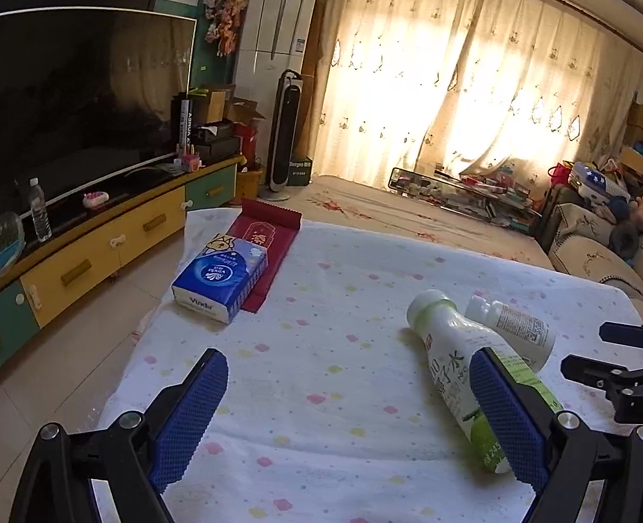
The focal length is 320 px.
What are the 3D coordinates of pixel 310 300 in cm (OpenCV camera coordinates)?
(-1.0, 3.3, 27.4)

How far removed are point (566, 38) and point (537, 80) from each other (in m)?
0.572

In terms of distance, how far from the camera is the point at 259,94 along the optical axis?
2.177m

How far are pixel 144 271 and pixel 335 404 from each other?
4.957 ft

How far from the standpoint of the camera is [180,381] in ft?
0.617

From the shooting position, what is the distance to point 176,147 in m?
1.699

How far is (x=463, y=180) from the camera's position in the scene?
95.33 inches

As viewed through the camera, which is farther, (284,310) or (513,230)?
(513,230)

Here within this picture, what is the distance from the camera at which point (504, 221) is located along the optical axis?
219.0 cm

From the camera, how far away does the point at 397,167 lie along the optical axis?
2.650 meters

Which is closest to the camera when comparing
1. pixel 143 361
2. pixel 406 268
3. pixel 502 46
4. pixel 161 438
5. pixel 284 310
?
pixel 161 438

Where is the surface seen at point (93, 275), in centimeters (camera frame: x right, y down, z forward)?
(-99.4, 5.3, 112.9)

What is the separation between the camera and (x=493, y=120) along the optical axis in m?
2.226

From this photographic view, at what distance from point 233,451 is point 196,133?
6.348ft

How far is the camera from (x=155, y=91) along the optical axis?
4.713ft

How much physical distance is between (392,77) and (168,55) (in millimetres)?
1789

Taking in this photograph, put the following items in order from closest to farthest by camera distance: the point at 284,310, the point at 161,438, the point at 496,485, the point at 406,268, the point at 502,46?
the point at 161,438 < the point at 496,485 < the point at 284,310 < the point at 406,268 < the point at 502,46

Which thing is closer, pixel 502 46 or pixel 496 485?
pixel 496 485

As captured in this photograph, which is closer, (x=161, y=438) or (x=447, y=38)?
(x=161, y=438)

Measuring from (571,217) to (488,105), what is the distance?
1183mm

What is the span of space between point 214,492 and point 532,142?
2.990 metres

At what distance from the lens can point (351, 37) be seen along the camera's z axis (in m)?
2.251

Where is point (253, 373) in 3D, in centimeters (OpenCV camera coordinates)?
(-4.6, 7.4, 20.2)
